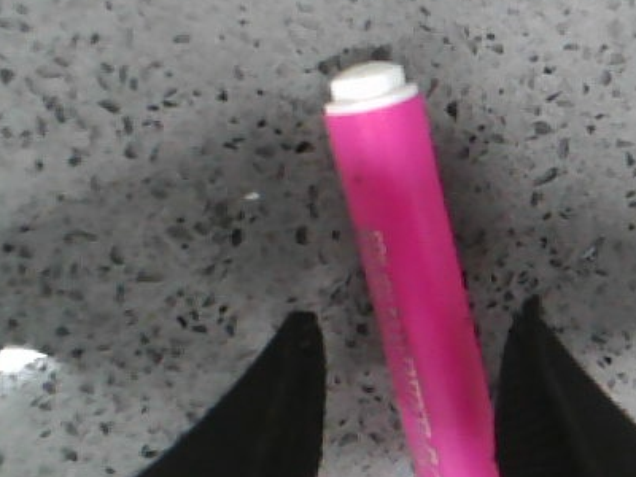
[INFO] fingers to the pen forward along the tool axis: 1.2cm.
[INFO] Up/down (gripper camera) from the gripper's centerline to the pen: Up.
